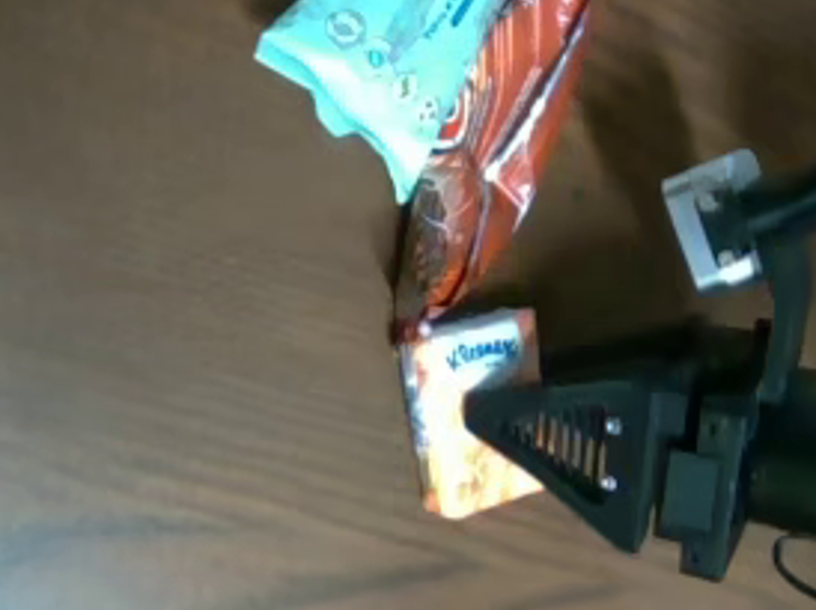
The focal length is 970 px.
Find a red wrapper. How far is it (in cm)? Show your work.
Pixel: (472, 197)
Edge pixels: (455, 118), (544, 158)
Size in the image = √((544 − 455)² + (158 − 118)²) = 98 px
True size ≈ 3.8 cm
Depth = focal length × true size ÷ size in the image = 970 × 3.8 ÷ 98 = 37.6 cm
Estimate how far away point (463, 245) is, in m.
0.360
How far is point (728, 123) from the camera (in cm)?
43.6
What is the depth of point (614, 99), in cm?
41.3
